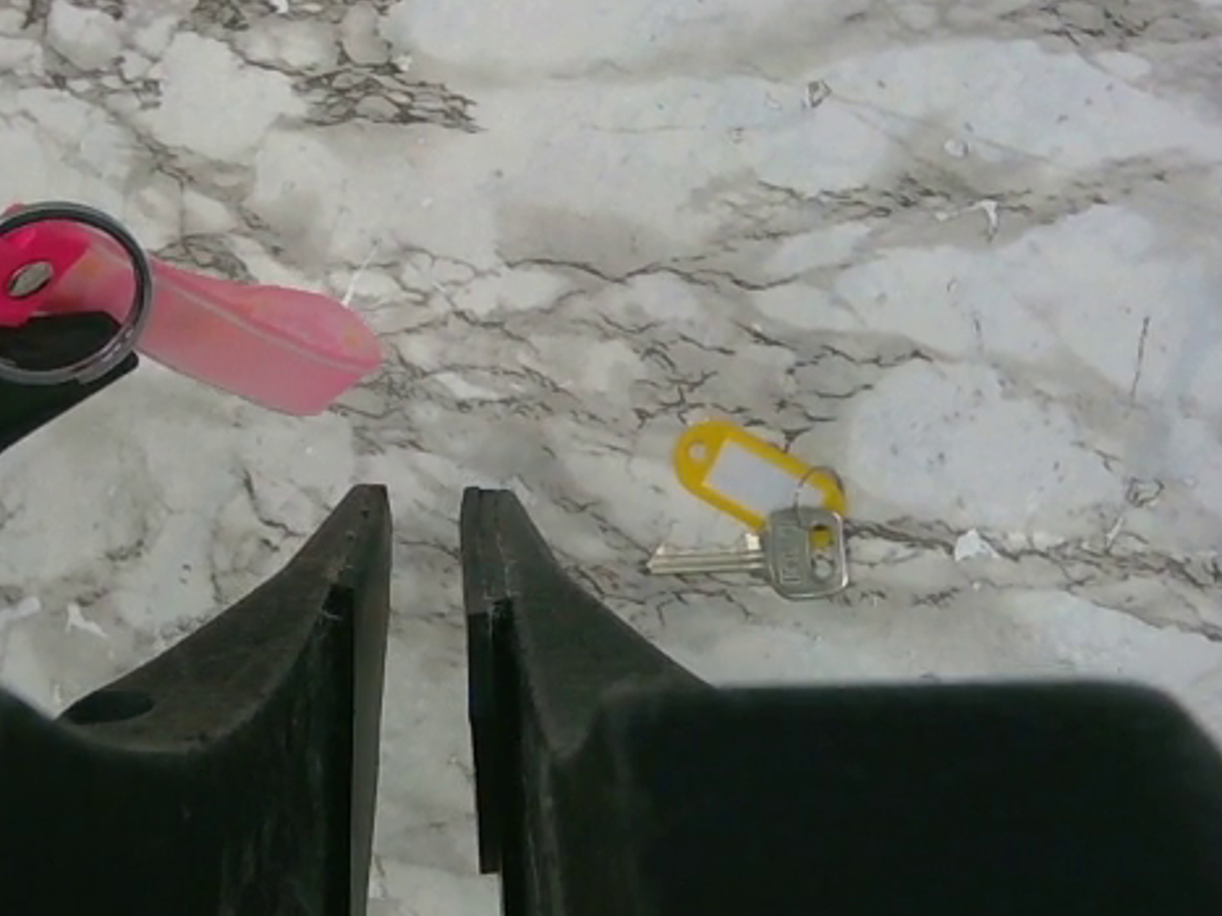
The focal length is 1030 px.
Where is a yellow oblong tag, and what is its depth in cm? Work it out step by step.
Location: (744, 477)
Opposite edges: (740, 520), (775, 449)
Size in pixels = √((775 - 740)² + (520 - 449)²) = 79 px
Physical size ≈ 2.2 cm
Depth = focal length × physical size / size in pixels = 1030 × 2.2 / 79 = 28.7 cm
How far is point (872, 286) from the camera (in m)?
0.285
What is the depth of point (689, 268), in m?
0.301
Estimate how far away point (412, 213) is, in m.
0.331
